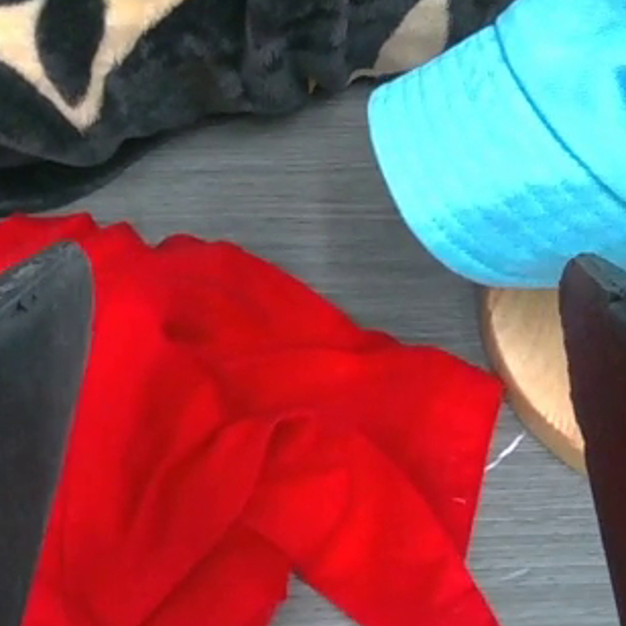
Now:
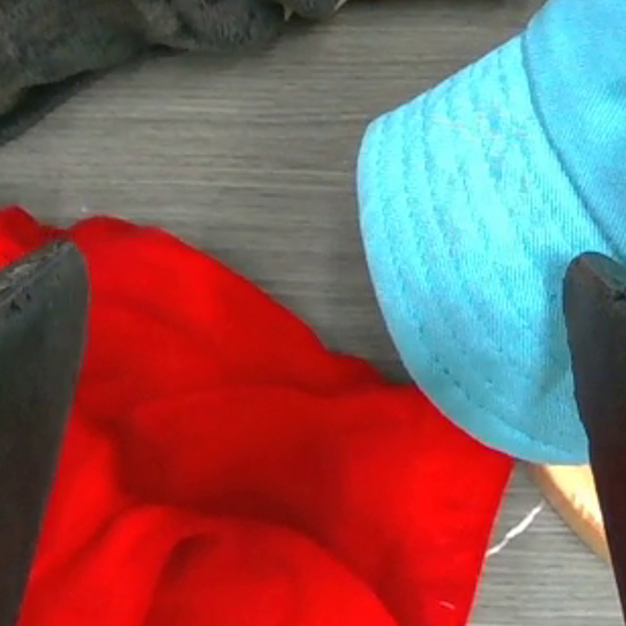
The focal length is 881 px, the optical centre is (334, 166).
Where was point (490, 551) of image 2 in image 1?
[488, 467]
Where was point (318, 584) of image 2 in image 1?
[370, 470]
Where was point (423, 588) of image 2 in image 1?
[441, 491]
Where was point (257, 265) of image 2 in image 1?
[297, 272]
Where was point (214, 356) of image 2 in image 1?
[275, 330]
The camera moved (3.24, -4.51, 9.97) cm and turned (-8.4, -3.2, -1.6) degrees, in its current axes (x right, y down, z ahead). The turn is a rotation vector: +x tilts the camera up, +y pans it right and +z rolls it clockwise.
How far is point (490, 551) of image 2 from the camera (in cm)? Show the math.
Match in image 1: (488, 467)
Lens distortion: small
Corrected for the turn = (488, 467) rotated by (8.4, 3.2, 1.6) degrees = (526, 336)
Shift in y = 336 - 551 = -215 px
Pixels from centre = 336 - 166 = 170 px
Depth = (focal length · move down - pixels from centre · move ahead) / shift = (881 · (-4.51) - 170 · 9.97) / (-215) = (-3973.31 - 1694.9) / (-215) = -5668.21 / (-215) = 26.4 cm
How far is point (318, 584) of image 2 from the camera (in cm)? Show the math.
Match in image 1: (370, 470)
Lens distortion: small
Corrected for the turn = (370, 470) rotated by (8.4, 3.2, 1.6) degrees = (411, 334)
Shift in y = 334 - 584 = -250 px
Pixels from centre = 334 - 166 = 168 px
Depth = (focal length · move down - pixels from centre · move ahead) / shift = (881 · (-4.51) - 168 · 9.97) / (-250) = (-3973.31 - 1674.96) / (-250) = -5648.27 / (-250) = 22.6 cm
